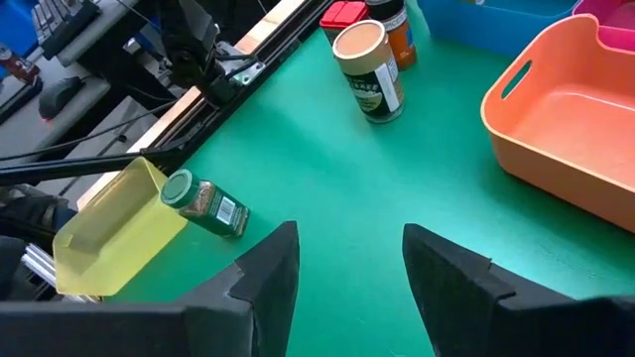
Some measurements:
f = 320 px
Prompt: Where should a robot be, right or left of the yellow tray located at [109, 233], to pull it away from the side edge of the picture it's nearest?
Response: right

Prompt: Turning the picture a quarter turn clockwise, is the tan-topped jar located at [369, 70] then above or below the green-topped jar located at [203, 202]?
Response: below

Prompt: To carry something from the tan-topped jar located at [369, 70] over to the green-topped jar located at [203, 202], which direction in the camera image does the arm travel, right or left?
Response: left

